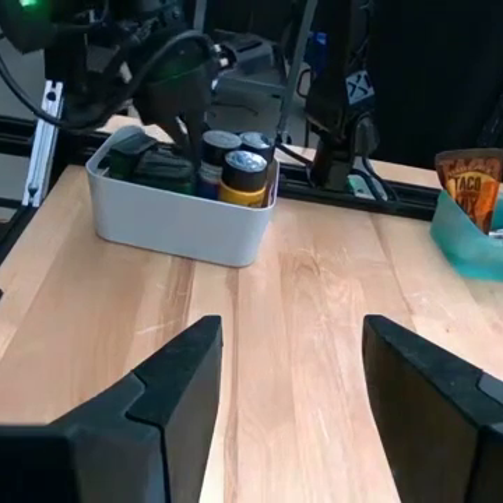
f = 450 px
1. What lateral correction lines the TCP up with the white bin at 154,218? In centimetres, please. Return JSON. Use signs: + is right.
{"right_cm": -10.8}
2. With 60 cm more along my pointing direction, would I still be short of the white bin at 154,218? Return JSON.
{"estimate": false}
